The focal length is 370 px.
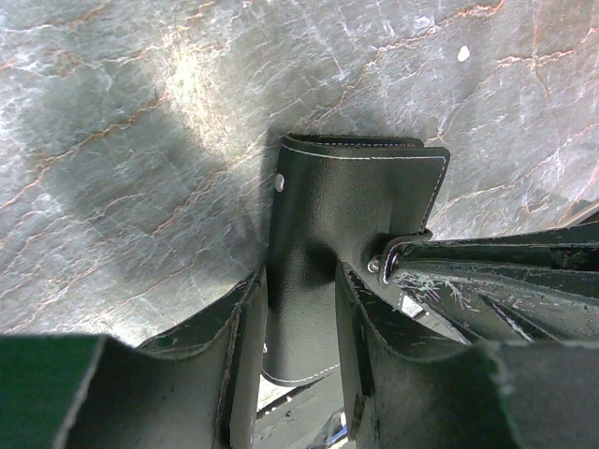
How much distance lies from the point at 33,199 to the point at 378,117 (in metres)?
0.122

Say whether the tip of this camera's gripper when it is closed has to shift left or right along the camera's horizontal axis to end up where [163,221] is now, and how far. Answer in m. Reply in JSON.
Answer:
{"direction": "left", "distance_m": 0.045}

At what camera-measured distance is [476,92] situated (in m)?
0.175

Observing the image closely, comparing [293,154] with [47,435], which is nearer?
[47,435]

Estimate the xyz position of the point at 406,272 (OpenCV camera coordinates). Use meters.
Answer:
(0.042, 0.020, 0.153)

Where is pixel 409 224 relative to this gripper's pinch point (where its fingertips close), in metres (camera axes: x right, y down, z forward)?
(0.048, -0.020, 0.013)

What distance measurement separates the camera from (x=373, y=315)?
9.1 centimetres

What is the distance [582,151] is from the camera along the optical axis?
0.859 ft

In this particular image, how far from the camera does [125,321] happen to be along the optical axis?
0.129 metres

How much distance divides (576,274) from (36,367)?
0.138 metres

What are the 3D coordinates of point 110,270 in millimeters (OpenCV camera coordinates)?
(-63, 15, 119)

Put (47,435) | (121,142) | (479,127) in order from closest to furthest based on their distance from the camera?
(47,435)
(121,142)
(479,127)

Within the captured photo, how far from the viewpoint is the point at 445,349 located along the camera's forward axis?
0.069 metres

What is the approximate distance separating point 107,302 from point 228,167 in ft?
0.201

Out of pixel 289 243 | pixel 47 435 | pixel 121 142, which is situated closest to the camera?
pixel 47 435

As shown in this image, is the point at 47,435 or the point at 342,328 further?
the point at 342,328

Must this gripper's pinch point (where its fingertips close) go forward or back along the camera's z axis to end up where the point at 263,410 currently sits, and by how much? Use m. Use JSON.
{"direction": "forward", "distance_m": 0.043}

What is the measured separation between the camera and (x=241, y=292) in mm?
111

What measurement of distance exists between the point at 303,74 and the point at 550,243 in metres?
0.105

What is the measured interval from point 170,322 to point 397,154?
107 mm

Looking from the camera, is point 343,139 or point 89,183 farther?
point 343,139

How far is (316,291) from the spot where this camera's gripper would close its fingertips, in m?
0.010

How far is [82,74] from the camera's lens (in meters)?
0.093

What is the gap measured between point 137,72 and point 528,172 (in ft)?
0.761

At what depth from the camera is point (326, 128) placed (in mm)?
139

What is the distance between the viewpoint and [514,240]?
0.136m

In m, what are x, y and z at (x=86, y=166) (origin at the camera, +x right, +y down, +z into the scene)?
(-0.062, -0.017, 0.103)
